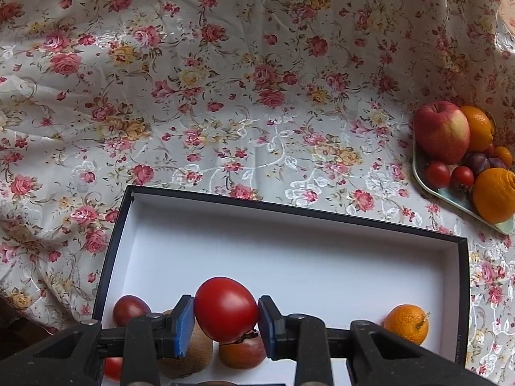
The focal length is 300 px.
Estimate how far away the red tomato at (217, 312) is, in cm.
15.0
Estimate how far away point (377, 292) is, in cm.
24.1
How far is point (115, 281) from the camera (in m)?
0.239
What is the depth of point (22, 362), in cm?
6.0
